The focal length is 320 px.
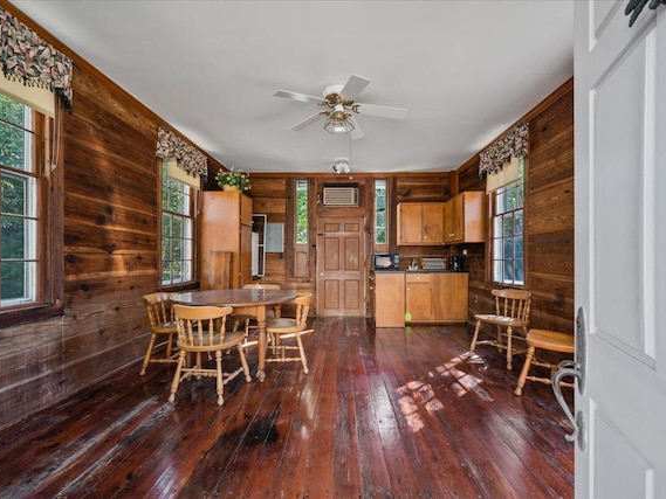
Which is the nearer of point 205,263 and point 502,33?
point 502,33

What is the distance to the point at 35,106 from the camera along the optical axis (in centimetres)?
225

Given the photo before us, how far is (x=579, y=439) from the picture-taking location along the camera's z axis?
781mm

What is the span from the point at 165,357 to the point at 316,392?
1912mm

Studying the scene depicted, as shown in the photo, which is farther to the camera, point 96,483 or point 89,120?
point 89,120

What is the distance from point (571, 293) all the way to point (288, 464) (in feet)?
8.74

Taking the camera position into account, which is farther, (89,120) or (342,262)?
(342,262)

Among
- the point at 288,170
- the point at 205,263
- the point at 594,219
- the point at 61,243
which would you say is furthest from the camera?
the point at 288,170

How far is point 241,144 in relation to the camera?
4449 mm

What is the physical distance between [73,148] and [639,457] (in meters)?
3.54

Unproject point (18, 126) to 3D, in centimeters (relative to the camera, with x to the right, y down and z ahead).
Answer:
(-221, -86, 226)

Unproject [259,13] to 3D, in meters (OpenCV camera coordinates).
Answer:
(-0.48, -1.53, 2.06)

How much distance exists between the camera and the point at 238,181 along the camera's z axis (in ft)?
15.6

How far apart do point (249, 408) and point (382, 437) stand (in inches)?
39.5

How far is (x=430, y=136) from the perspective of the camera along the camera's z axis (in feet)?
13.5

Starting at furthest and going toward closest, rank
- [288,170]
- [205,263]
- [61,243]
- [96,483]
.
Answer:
[288,170]
[205,263]
[61,243]
[96,483]

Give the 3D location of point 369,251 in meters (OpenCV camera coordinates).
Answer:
(0.68, 0.05, 5.92)

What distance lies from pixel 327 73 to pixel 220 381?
2.66 meters

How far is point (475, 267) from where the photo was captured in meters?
4.92

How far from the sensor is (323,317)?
5.83 metres

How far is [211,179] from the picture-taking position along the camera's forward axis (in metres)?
5.12

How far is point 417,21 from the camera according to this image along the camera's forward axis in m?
2.11

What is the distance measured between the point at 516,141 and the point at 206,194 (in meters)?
4.10
